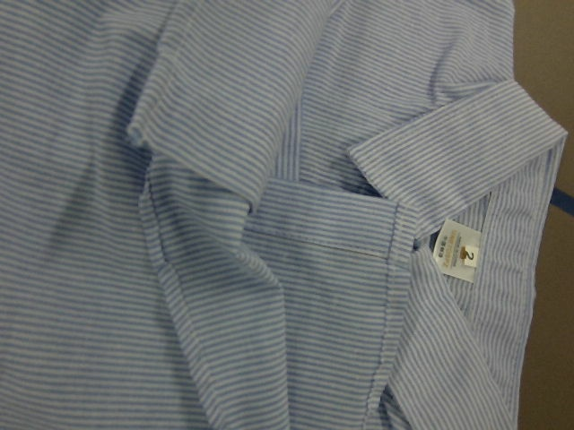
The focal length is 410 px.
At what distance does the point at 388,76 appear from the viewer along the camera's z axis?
0.662 ft

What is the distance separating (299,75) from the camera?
0.17 m

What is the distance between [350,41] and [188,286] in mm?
135

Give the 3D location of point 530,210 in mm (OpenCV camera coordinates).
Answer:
(125, -2, 213)

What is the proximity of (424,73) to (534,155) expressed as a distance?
7.0cm

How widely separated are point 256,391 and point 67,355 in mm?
71

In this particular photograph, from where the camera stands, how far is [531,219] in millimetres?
214

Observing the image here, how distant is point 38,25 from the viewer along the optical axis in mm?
157

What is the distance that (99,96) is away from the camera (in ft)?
0.53

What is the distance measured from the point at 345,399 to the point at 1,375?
0.413 ft

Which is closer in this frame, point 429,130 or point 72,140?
point 72,140

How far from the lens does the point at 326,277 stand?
0.17 metres

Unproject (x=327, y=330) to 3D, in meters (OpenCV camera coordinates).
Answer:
(0.016, 0.048, 0.172)

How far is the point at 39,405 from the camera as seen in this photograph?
0.14 m

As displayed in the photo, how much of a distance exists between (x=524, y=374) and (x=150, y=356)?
179 mm

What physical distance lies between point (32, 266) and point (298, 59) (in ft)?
0.43

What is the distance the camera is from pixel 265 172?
0.525ft

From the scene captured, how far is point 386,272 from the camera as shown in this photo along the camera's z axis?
0.17 meters

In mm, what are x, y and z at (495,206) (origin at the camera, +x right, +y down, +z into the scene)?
(104, -4, 208)

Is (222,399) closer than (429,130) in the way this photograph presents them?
Yes
